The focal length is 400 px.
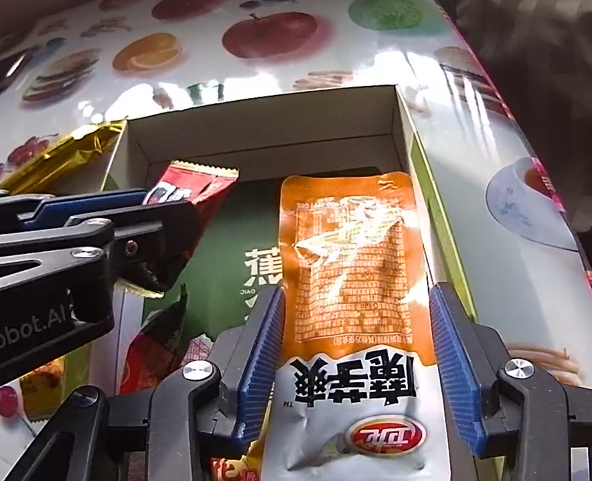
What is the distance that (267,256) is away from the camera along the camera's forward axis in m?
0.181

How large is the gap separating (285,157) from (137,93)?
0.156 meters

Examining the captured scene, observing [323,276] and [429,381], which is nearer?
[429,381]

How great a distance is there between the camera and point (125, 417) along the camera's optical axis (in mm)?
74

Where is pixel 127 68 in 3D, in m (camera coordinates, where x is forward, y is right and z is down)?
(0.306, -0.155, -0.146)

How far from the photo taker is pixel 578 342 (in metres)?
0.133

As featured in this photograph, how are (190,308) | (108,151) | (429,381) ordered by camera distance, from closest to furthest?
(429,381), (190,308), (108,151)

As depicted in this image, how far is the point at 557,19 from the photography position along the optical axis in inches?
13.70

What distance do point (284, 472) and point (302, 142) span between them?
165 millimetres

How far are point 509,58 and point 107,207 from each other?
1.627ft

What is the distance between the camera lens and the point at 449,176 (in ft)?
0.625

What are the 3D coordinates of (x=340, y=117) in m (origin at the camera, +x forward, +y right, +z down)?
(0.200, 0.023, -0.065)

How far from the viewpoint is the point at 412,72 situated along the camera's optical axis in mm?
243

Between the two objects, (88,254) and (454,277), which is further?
(454,277)

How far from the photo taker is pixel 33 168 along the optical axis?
0.217 metres

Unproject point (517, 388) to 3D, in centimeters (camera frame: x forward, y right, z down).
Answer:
(6.8, 4.4, 3.2)

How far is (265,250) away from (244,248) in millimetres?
10

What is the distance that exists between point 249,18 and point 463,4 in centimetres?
34.6

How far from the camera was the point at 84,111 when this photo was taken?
28.0 centimetres

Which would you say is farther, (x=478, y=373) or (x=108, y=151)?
(x=108, y=151)

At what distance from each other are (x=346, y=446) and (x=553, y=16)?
0.510 m

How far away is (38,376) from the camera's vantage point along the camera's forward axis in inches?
5.61

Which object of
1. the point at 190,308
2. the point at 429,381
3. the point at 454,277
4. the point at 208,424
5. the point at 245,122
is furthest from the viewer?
the point at 245,122
